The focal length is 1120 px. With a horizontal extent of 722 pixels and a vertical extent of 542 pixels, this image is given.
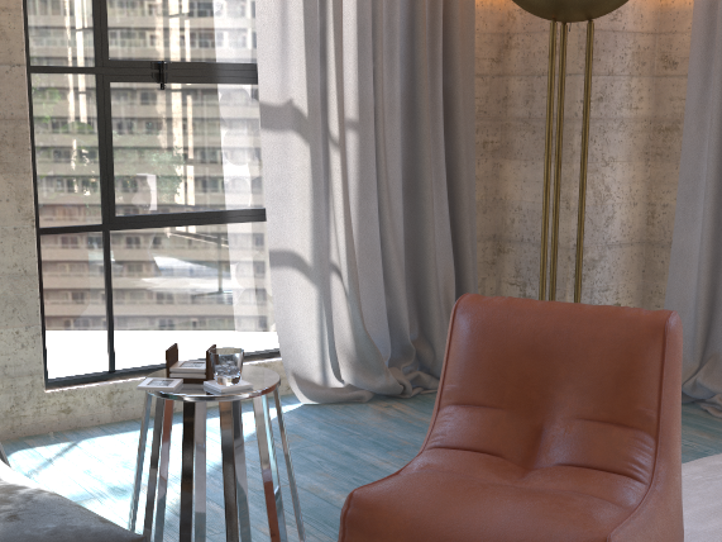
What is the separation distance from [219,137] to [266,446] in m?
2.31

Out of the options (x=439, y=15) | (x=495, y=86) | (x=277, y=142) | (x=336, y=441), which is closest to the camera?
(x=336, y=441)

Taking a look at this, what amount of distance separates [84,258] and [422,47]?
1.75 metres

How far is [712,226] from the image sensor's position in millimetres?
4963

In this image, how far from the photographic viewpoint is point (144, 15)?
4.64m

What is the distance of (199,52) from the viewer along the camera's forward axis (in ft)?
15.7

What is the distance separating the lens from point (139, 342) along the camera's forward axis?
4793 millimetres

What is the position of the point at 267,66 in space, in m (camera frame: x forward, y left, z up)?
(4.76, 0.39, 0.85)

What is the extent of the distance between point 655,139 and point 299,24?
6.16ft

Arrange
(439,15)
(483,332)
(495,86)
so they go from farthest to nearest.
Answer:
(495,86)
(439,15)
(483,332)

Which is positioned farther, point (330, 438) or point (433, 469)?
point (330, 438)

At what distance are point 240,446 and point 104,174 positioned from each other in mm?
1820

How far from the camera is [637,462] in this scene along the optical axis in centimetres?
297

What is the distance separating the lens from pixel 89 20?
177 inches

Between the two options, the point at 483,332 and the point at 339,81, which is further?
the point at 339,81

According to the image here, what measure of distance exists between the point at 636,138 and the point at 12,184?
292cm

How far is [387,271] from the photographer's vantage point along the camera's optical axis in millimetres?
5077

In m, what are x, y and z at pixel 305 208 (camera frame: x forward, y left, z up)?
(4.89, 0.24, 0.27)

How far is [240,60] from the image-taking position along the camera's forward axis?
4.90m

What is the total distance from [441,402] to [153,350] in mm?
1908

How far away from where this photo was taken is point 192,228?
487 centimetres

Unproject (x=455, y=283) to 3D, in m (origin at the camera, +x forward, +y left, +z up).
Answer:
(5.36, -0.45, -0.06)

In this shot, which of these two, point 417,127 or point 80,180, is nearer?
point 80,180
